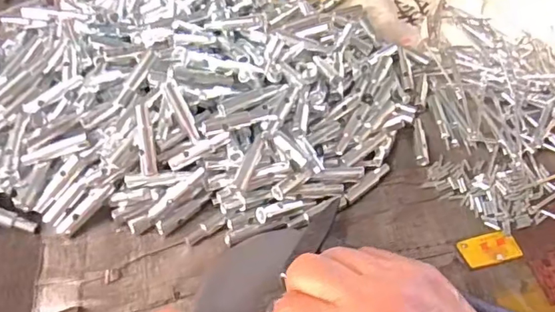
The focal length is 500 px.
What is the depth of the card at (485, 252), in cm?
38.3
